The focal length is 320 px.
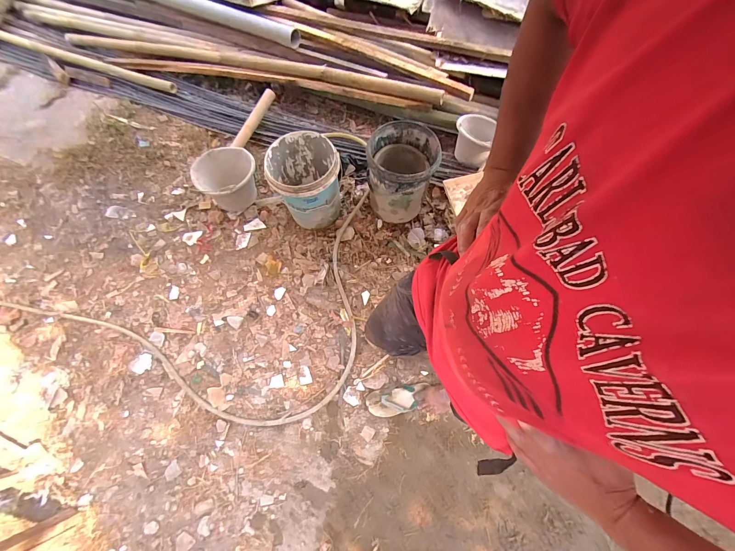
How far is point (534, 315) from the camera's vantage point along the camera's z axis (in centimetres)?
28.6

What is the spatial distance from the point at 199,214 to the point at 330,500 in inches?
55.56

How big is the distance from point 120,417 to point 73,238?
0.910 meters

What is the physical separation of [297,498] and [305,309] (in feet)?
2.319

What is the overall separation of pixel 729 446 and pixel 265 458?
132.7cm

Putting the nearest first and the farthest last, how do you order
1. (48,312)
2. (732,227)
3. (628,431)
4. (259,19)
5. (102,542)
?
(732,227)
(628,431)
(102,542)
(48,312)
(259,19)

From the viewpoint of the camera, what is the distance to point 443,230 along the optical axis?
1584 millimetres

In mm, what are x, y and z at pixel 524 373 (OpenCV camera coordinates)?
(153, 95, 315)

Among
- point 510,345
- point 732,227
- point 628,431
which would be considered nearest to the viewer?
point 732,227

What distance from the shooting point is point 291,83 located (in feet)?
6.025

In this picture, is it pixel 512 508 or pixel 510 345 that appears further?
pixel 512 508

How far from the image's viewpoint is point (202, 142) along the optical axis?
5.805 ft

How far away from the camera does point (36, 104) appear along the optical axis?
1.850m

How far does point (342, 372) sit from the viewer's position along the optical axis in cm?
133.8

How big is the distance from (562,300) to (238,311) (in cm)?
139.4

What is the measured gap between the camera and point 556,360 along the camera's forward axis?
0.866 feet

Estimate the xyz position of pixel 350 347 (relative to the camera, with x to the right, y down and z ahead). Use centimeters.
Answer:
(-7.3, 30.5, 137.4)

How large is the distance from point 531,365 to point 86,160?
225.5 cm

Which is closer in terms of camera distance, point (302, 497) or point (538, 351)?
point (538, 351)

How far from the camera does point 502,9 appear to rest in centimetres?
170.7

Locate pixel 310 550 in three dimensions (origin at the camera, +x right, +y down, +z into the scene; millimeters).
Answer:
(-193, 934, 1097)

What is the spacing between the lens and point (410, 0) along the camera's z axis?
1.841 metres

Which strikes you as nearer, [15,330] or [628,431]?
[628,431]
